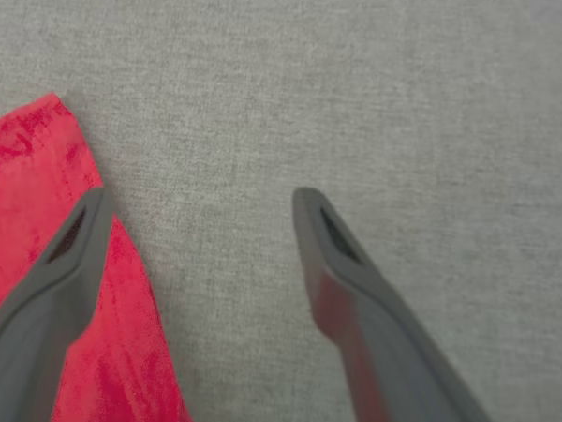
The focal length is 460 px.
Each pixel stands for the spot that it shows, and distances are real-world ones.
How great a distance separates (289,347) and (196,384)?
0.110 feet

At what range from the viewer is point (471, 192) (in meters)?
0.18

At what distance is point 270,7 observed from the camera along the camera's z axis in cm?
19.8

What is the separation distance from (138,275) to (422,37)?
5.99 inches

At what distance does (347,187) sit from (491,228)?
0.05 meters

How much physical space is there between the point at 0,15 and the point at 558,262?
9.83 inches

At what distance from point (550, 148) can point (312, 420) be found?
0.440ft

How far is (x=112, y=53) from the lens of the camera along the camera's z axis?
7.27 inches

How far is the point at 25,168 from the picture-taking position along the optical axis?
16.0 centimetres

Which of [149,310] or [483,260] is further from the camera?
[483,260]

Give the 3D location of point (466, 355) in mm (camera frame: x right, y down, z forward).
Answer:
(60, 47, 166)

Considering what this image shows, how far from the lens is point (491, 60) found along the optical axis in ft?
0.66

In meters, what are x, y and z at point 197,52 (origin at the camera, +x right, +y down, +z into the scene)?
(-0.035, -0.068, 0.188)

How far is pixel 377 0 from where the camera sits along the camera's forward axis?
0.20m

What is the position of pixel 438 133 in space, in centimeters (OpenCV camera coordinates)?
(6.0, -3.0, 18.7)

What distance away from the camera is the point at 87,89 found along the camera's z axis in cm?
17.8

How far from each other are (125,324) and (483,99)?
161mm

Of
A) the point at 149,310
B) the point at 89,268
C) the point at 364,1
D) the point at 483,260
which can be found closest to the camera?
the point at 89,268

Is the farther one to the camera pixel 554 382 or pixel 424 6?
pixel 424 6

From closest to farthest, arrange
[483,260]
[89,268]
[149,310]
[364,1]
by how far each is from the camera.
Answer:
[89,268] < [149,310] < [483,260] < [364,1]

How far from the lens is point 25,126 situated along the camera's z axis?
0.532 feet

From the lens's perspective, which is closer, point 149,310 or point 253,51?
point 149,310

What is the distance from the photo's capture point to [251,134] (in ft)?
0.59
